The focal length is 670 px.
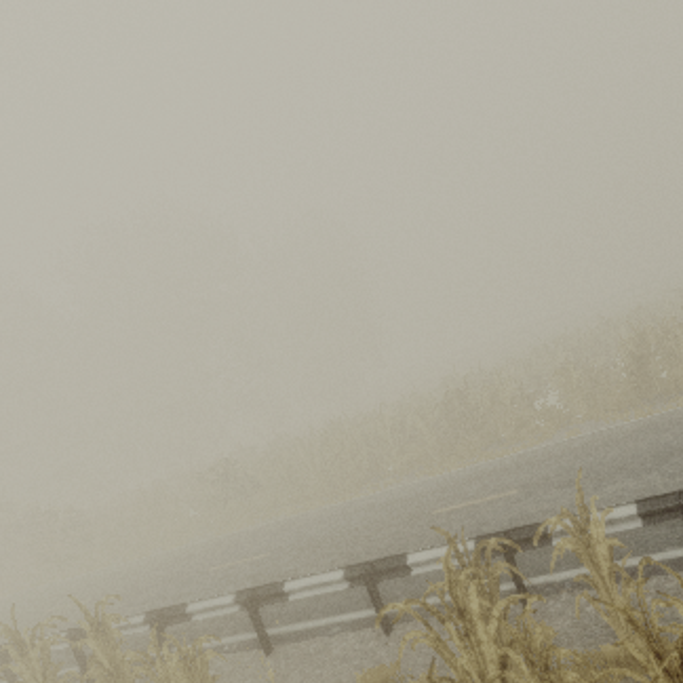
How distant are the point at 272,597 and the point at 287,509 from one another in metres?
10.8

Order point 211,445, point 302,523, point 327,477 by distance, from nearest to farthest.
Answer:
point 302,523, point 327,477, point 211,445

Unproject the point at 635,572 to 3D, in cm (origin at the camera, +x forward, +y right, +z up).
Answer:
(728, 340, -268)

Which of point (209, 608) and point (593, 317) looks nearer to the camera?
point (209, 608)

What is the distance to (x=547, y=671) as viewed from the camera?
4.47 m

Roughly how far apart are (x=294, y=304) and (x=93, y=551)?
86.3 feet

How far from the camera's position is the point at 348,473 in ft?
68.2

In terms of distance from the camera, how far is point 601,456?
1182cm

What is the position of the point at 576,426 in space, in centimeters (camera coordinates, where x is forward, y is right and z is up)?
(1636, 598, -220)

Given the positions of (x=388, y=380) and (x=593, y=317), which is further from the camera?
(x=388, y=380)

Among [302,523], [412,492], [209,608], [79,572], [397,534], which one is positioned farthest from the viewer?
[79,572]

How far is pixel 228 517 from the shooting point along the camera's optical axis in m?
22.7

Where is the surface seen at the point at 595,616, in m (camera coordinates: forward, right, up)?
(6.90, 2.77, -3.01)

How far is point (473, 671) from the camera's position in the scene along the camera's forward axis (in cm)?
489

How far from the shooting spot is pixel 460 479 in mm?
14647

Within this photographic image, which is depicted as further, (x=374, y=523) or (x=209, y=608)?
(x=374, y=523)

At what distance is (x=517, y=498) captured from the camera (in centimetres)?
1132
